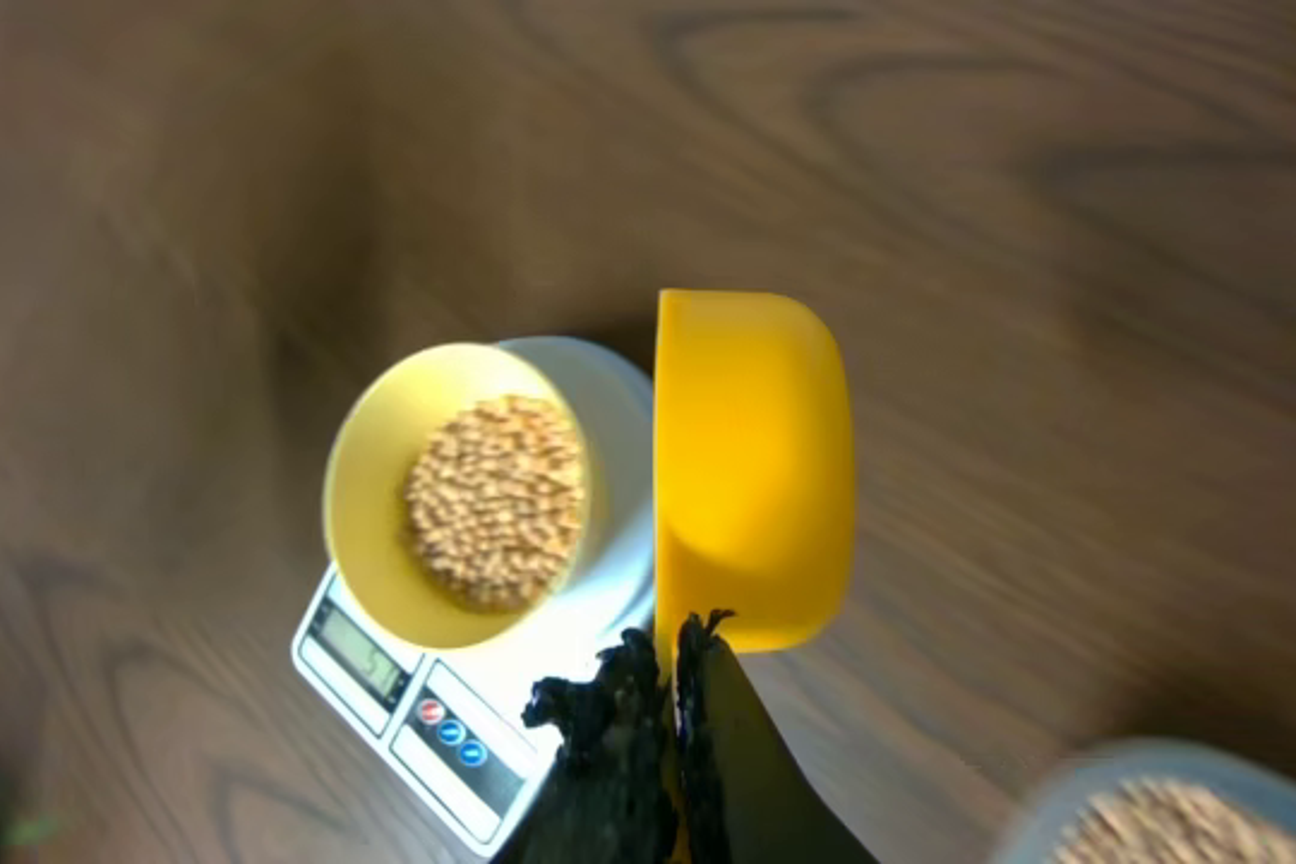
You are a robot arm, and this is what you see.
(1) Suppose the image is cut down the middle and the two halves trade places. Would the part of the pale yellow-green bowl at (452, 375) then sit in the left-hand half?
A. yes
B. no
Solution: B
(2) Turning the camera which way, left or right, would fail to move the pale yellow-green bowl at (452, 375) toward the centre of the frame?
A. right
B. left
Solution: A
